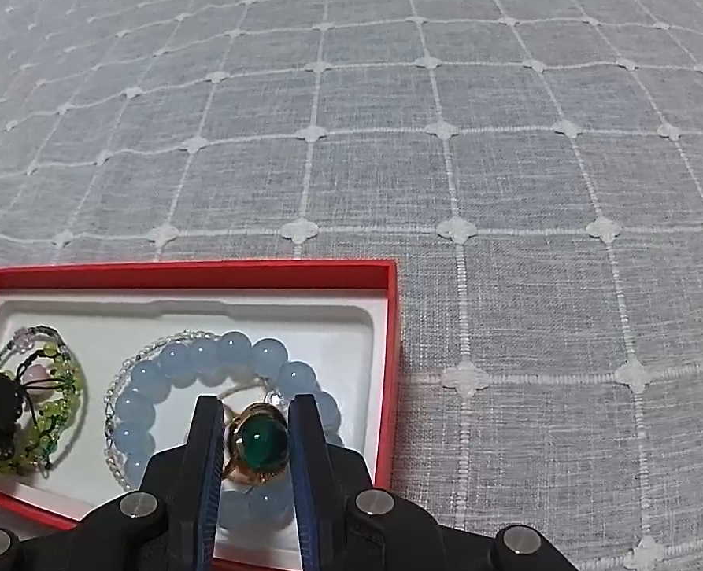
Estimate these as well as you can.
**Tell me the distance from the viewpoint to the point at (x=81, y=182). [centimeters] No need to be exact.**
28 centimeters.

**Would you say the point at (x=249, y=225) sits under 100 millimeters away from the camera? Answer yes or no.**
No.

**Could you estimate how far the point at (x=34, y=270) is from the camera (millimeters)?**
164 millimeters.

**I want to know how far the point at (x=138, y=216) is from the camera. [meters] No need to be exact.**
0.25 meters.

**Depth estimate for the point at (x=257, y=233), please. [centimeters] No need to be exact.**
23 centimeters.

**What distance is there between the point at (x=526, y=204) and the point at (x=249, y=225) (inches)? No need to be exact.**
5 inches.

